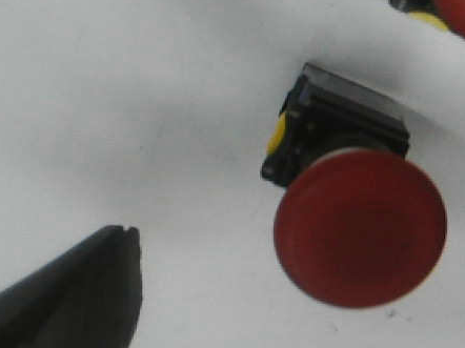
The red button at pixel <361, 220> is roughly 3.8cm across.
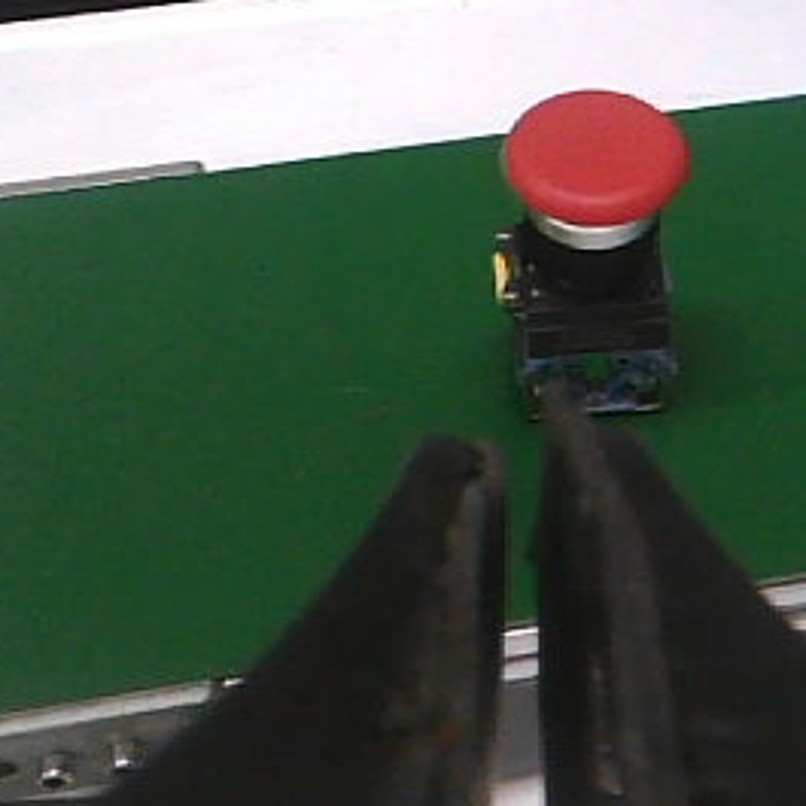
The red-capped button is roughly 3.9cm across.
